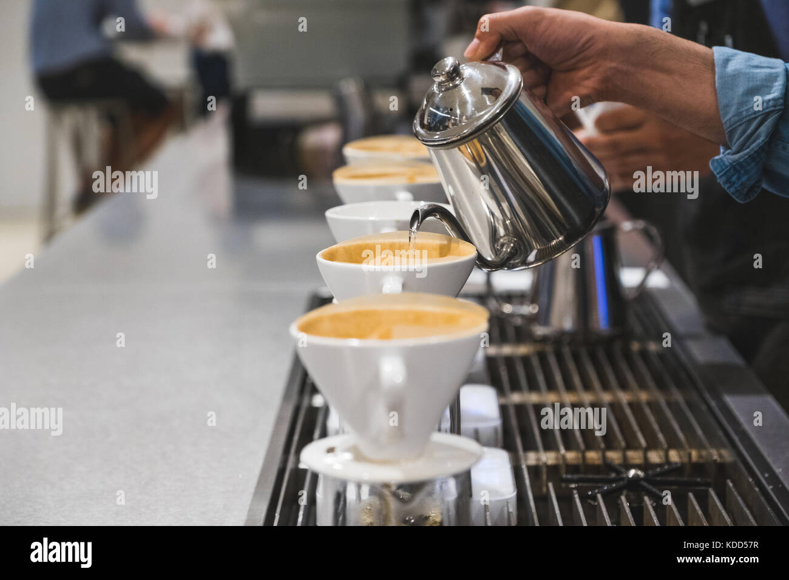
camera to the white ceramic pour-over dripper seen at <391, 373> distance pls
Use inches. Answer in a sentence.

The white ceramic pour-over dripper seen at <391, 373> appears at a camera distance of 28.9 inches.

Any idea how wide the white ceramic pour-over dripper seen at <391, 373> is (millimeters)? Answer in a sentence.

The width of the white ceramic pour-over dripper seen at <391, 373> is 98 millimeters.

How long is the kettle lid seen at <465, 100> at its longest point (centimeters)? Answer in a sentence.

At its longest, the kettle lid seen at <465, 100> measures roughly 8.4 centimeters.

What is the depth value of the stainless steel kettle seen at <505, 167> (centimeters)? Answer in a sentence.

The stainless steel kettle seen at <505, 167> has a depth from the camera of 94.7 centimeters.

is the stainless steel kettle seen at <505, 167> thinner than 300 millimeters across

Yes.

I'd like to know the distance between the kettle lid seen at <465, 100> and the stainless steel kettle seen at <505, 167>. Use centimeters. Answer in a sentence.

The straight-line distance between the kettle lid seen at <465, 100> and the stainless steel kettle seen at <505, 167> is 5.5 centimeters.

